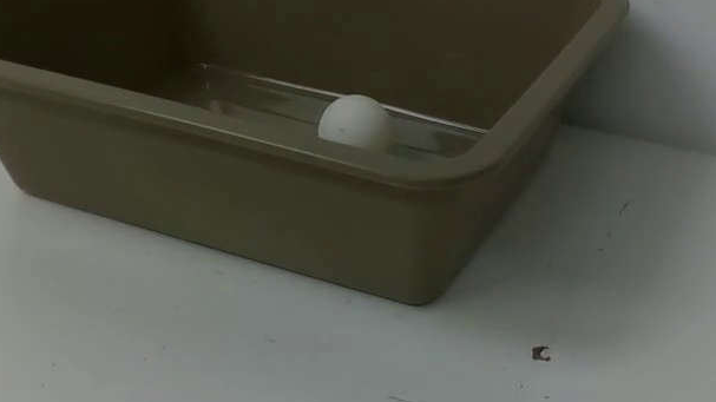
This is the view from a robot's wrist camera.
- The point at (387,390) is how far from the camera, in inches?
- 17.5 inches
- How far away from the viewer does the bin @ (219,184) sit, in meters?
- 0.490 meters
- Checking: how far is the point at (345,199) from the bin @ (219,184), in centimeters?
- 6.7 centimeters
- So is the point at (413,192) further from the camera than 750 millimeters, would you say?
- nope
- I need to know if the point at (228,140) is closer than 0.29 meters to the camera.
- nope
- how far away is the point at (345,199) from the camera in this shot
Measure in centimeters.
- 45.4 centimeters
